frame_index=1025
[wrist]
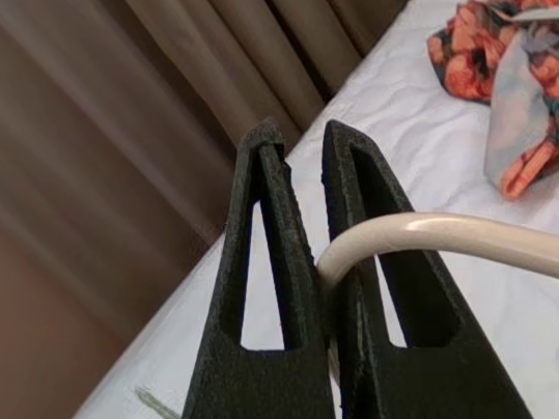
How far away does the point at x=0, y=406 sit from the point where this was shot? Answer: About 1.54 m.
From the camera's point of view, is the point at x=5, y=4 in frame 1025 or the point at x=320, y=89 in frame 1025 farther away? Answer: The point at x=320, y=89 in frame 1025.
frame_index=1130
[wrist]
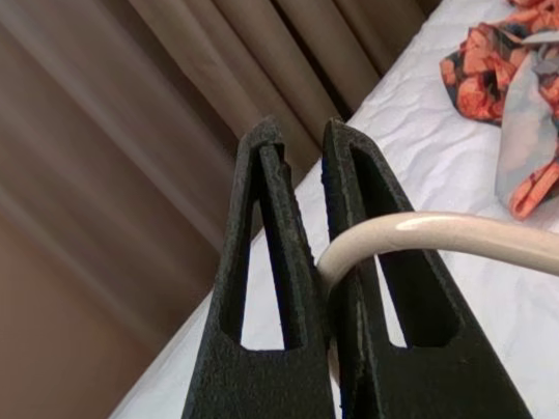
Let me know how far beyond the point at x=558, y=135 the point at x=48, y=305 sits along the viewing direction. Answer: About 0.77 m.
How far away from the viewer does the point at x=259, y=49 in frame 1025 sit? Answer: About 1.65 m.
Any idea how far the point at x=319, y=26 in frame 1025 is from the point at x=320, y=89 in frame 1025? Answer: About 0.17 m.
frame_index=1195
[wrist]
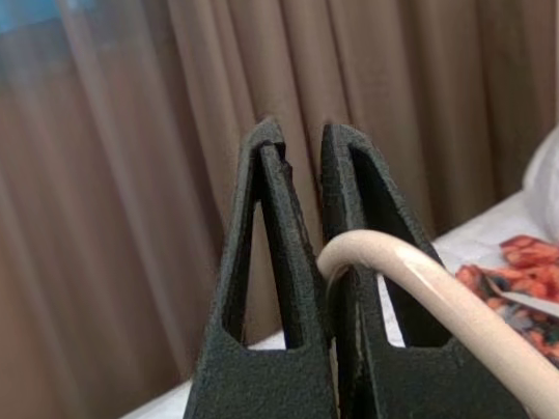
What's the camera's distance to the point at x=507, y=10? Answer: About 2.06 m.
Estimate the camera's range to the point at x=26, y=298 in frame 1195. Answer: About 1.62 m.
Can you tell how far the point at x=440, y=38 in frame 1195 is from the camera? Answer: About 1.97 m.
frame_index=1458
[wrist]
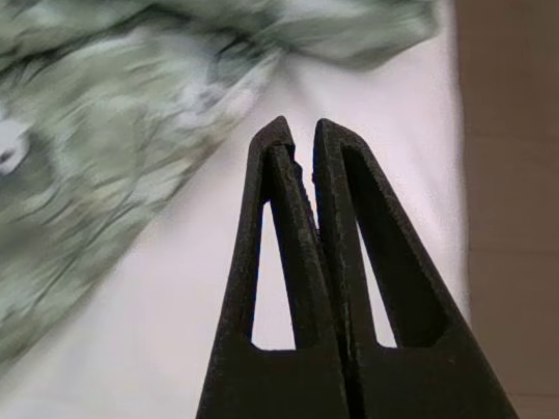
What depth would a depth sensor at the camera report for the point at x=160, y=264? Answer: About 0.31 m.
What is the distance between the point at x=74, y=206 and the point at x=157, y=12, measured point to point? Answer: About 0.12 m.
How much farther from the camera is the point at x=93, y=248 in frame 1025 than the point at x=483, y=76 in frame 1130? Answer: 0.70 m.
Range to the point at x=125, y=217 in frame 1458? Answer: About 0.30 m.
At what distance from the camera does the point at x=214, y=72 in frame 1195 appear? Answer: About 1.63 m.
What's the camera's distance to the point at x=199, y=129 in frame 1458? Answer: About 0.33 m.
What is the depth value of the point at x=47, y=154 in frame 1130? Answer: About 1.47 m.
